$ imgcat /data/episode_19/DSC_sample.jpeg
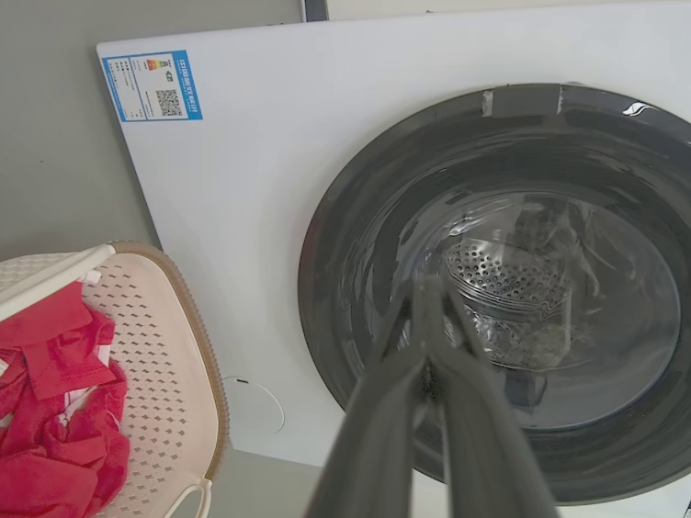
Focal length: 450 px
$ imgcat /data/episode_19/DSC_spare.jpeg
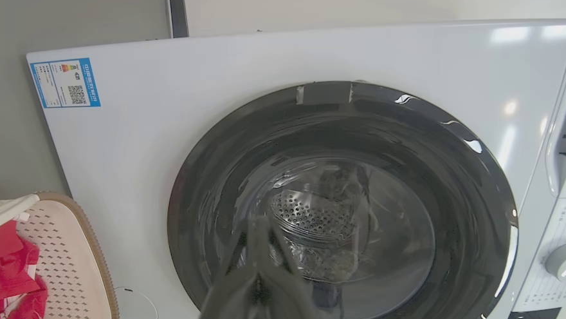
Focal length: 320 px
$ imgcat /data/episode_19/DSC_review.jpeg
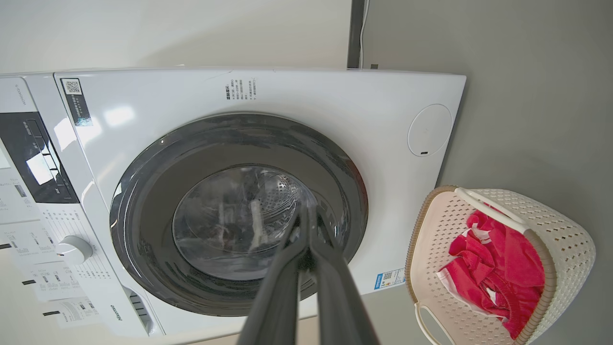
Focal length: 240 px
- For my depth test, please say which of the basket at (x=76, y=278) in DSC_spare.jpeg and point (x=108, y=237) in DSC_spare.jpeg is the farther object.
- point (x=108, y=237) in DSC_spare.jpeg
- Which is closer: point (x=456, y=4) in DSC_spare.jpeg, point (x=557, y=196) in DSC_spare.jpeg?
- point (x=557, y=196) in DSC_spare.jpeg
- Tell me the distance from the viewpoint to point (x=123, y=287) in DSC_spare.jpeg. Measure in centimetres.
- 57.2cm
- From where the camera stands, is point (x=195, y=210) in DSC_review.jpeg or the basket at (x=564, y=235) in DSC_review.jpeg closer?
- the basket at (x=564, y=235) in DSC_review.jpeg
